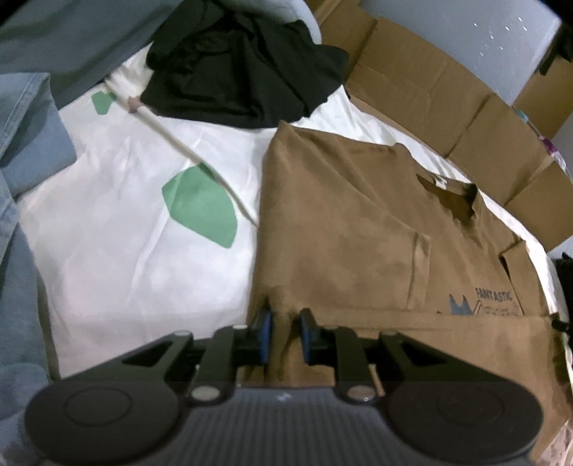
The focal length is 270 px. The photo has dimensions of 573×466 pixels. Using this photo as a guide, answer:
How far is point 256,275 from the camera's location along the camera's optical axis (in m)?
0.163

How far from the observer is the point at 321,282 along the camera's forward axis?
171 millimetres

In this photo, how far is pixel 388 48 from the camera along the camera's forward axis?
1.340ft

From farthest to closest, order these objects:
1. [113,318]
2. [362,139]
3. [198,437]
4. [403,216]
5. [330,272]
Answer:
[362,139], [403,216], [330,272], [113,318], [198,437]

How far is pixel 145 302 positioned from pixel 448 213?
1.126ft

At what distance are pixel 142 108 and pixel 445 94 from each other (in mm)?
555

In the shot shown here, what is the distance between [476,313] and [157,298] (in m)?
0.295

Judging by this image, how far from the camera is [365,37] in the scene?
1.352ft

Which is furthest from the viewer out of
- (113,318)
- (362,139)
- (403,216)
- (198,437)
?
(362,139)

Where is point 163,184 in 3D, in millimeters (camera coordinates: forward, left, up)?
(176, 92, 40)

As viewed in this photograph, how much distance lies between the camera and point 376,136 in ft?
1.153

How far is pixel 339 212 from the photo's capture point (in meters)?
0.214

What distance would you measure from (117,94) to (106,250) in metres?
0.211

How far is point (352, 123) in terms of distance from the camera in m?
0.339

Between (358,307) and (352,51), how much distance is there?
543 mm

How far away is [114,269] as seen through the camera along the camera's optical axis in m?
0.136

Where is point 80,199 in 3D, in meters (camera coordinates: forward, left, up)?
(0.153, 0.159, 0.030)

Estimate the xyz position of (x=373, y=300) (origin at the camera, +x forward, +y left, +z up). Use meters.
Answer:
(0.178, -0.063, -0.045)

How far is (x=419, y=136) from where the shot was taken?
51.0cm

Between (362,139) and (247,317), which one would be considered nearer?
(247,317)

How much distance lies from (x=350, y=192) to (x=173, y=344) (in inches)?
7.64

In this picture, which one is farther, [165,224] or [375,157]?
[375,157]
